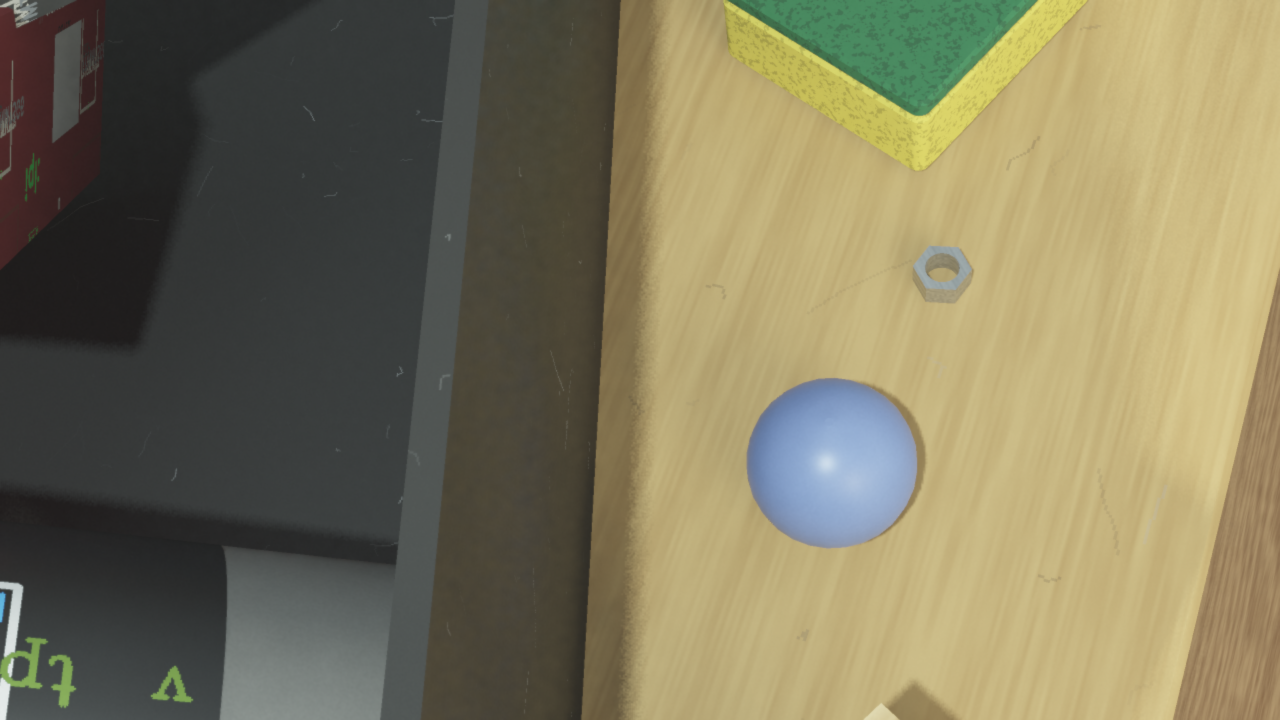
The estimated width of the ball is 39mm.
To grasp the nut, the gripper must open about 15mm.
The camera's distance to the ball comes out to 486mm.
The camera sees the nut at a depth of 551mm.
